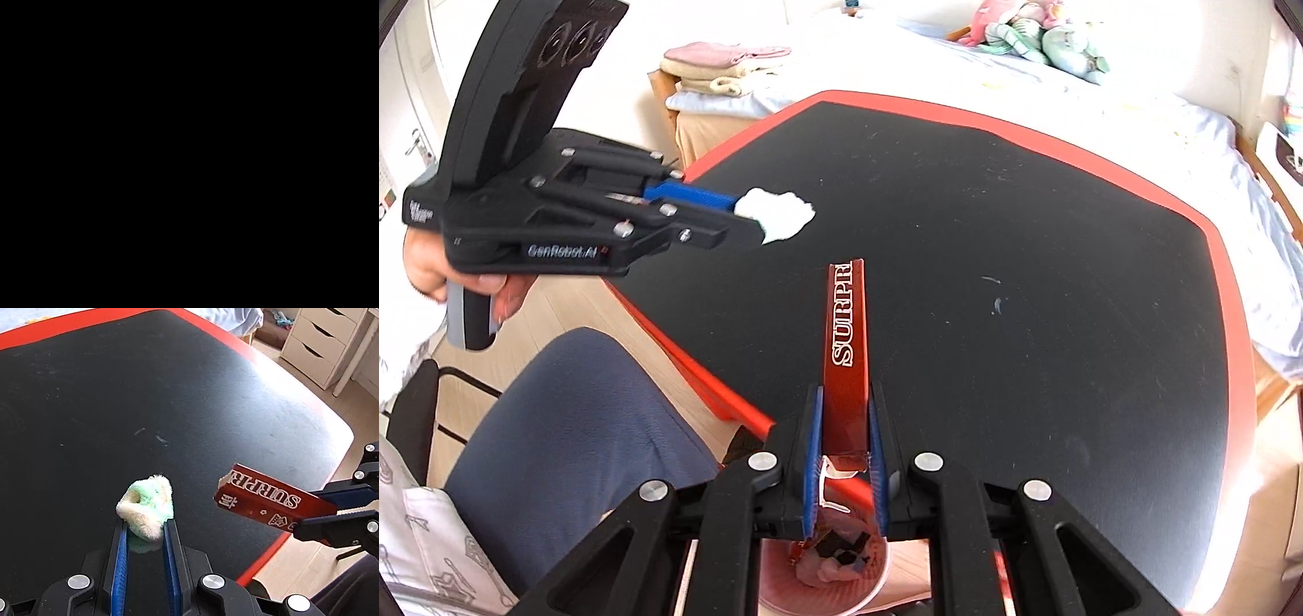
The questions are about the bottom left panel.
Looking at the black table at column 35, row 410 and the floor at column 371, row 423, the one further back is the floor.
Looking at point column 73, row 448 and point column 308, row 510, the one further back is point column 73, row 448.
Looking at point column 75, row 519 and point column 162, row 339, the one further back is point column 162, row 339.
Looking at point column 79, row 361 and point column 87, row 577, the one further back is point column 79, row 361.
